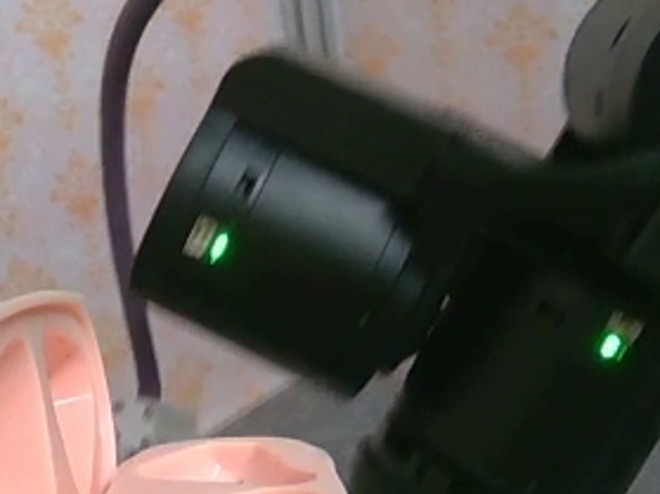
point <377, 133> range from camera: 20 cm
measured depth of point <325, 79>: 20 cm
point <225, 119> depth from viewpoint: 20 cm
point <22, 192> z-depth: 65 cm
